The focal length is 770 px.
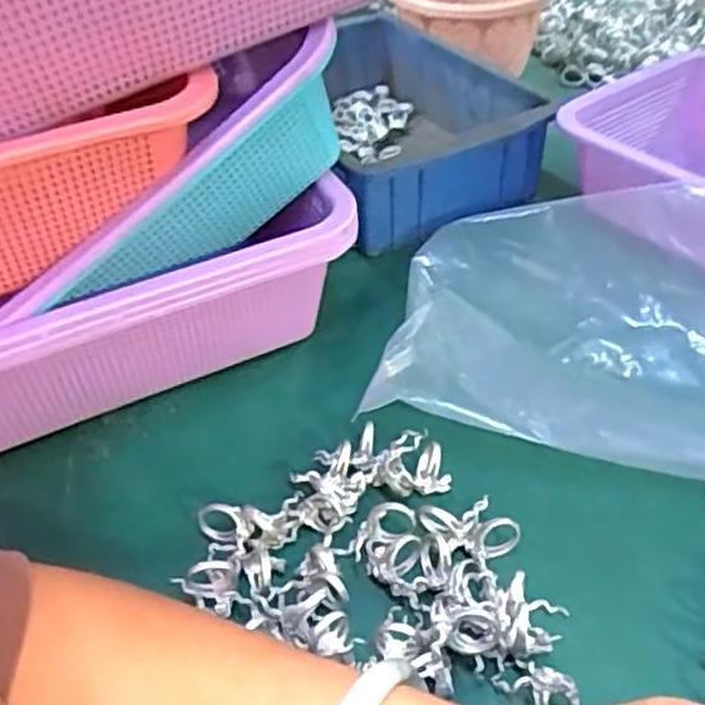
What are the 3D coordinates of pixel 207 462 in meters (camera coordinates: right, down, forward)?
(-0.078, 0.061, 0.419)

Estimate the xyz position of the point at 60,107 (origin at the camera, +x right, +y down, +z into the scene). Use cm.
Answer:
(-12.1, -10.0, 34.7)

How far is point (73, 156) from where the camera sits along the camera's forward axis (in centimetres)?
34.1

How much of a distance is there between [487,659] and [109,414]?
25.5 centimetres

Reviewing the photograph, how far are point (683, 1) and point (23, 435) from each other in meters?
0.835

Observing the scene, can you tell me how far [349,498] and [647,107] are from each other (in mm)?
421

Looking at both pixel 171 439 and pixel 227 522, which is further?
pixel 171 439

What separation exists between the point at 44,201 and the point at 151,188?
0.047 meters

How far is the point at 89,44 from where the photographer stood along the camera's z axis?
1.058ft

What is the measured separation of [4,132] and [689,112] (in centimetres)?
52.9

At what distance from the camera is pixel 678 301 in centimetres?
45.6

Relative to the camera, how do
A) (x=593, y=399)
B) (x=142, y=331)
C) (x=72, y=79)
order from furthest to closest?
(x=593, y=399)
(x=142, y=331)
(x=72, y=79)

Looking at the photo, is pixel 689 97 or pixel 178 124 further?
pixel 689 97

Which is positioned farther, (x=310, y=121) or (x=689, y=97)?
(x=689, y=97)

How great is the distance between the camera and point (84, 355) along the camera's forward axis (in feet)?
1.261

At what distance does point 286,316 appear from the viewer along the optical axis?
1.469 feet

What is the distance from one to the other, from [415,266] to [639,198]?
14.3 cm

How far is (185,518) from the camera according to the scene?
0.390 metres

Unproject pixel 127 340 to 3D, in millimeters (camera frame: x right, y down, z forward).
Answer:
(-111, -4, 394)

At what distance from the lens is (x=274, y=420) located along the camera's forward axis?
0.439 meters

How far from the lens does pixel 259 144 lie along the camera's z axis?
0.396 metres

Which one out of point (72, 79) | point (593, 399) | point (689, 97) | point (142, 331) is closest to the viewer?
point (72, 79)

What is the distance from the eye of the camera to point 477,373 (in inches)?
16.86
